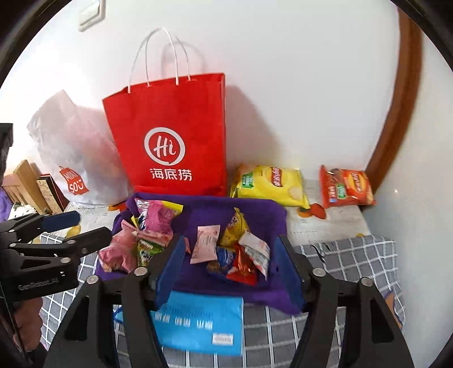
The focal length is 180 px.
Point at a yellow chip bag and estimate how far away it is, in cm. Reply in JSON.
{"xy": [269, 184], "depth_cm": 39.6}
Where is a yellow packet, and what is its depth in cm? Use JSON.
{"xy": [235, 229], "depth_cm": 30.4}
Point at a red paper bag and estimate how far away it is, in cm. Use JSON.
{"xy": [170, 136], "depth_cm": 28.5}
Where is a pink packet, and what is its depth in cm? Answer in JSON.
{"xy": [156, 218], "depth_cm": 29.6}
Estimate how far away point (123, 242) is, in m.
0.263
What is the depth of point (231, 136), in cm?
40.3
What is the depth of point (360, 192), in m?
0.390
